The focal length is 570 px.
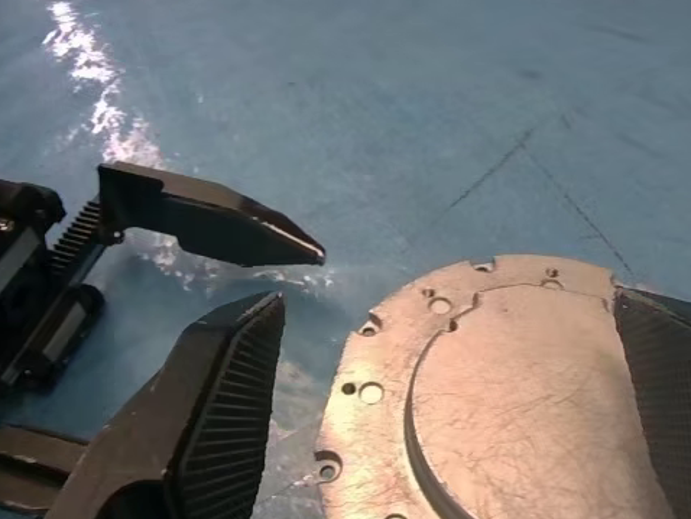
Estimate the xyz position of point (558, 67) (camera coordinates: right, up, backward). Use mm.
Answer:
(110, 100, -285)

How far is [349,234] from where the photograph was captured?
0.734 feet

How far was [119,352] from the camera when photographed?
195 mm

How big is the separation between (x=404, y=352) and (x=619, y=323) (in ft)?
0.16

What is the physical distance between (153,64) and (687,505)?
336 millimetres

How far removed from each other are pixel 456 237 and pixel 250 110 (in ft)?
0.44

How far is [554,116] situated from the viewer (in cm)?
25.8

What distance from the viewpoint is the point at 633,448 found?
101 mm

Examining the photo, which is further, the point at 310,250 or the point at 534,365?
the point at 310,250

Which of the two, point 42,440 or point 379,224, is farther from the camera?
point 379,224

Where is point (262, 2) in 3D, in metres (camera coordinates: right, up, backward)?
(-0.054, 0.169, -0.372)

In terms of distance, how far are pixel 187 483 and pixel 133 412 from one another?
0.01 meters

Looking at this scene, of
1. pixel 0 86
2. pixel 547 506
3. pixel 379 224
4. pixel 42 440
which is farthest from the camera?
pixel 0 86

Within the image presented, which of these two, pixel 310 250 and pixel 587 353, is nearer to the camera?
pixel 587 353

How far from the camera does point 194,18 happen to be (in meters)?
0.37

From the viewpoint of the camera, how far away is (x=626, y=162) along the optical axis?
0.23 metres

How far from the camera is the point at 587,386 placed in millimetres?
112

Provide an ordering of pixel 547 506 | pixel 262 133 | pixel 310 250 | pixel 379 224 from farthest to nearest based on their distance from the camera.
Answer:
pixel 262 133 > pixel 379 224 > pixel 310 250 > pixel 547 506

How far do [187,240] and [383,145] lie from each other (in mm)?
106

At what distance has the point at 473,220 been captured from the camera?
221 mm

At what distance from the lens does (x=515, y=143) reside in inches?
9.80

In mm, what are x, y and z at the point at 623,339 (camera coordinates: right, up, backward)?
(49, -14, -98)

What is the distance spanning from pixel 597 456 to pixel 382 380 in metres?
0.05
